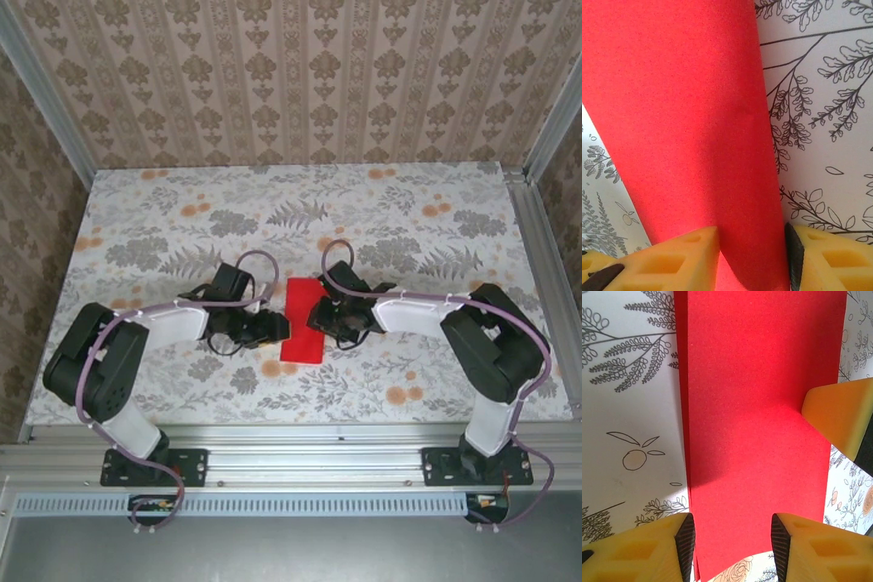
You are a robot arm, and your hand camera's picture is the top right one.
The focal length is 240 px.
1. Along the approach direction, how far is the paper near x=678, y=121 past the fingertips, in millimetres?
19 millimetres
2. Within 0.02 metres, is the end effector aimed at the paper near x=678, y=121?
No
